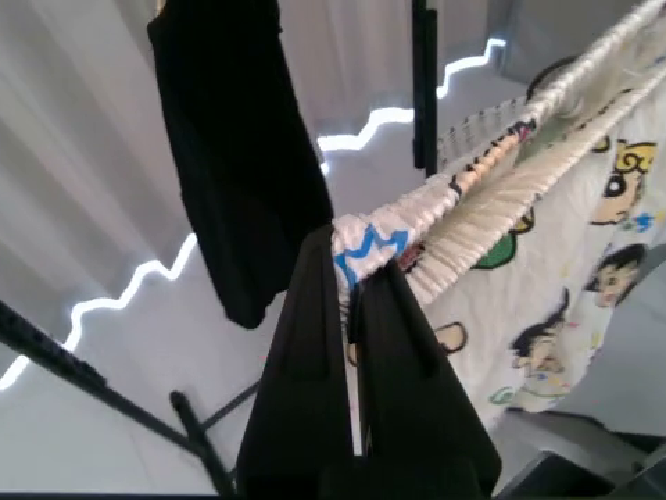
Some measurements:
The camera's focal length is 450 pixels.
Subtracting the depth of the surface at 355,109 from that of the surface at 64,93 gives -58.4 cm.
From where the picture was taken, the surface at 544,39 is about 157.0 cm away.
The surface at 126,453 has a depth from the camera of 106.0 cm.
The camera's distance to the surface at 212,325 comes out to 124.3 cm.
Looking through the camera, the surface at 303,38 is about 118.4 cm away.
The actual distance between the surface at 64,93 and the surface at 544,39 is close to 148.1 cm.
